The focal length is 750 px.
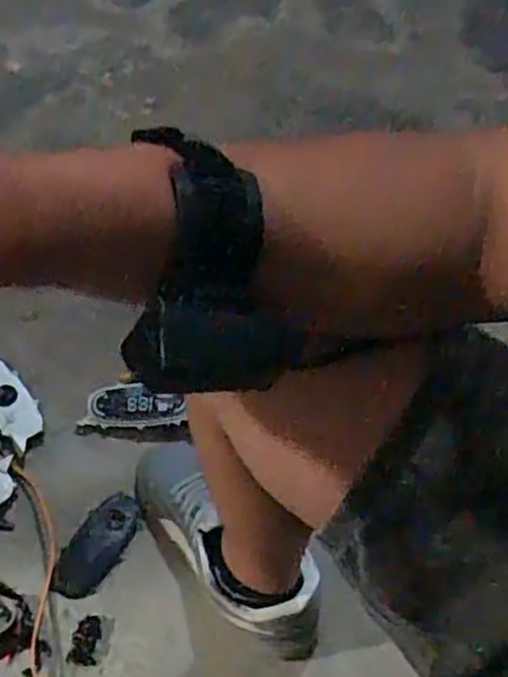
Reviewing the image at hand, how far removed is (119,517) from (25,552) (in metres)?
0.11

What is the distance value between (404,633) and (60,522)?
1.627ft

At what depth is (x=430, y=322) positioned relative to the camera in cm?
35.9

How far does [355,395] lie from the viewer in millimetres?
377

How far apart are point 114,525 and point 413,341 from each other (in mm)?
549

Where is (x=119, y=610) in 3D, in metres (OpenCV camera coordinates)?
(-0.142, 0.290, 0.768)

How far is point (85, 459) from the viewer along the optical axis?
0.86 meters

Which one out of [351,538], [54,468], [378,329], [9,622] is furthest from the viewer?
[54,468]

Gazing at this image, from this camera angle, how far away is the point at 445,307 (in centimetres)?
35.2

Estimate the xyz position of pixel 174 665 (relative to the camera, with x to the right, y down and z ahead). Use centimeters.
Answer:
(-8.1, 33.9, 74.4)

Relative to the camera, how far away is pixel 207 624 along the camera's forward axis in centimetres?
77.4

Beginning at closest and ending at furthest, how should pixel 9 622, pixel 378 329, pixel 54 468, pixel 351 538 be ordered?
pixel 378 329 < pixel 351 538 < pixel 9 622 < pixel 54 468

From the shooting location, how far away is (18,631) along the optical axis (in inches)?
29.05

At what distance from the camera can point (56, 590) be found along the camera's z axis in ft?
2.54

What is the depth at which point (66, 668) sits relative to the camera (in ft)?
2.39

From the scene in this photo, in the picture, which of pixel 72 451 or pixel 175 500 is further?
pixel 72 451

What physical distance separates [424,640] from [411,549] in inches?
2.40

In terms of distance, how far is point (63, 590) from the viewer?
0.78 meters

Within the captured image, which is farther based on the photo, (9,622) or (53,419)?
(53,419)

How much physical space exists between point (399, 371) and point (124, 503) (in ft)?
1.76

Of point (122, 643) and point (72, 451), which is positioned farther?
point (72, 451)

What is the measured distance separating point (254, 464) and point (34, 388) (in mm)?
539

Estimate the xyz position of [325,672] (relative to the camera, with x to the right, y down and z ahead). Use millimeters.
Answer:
(74, 346, 755)
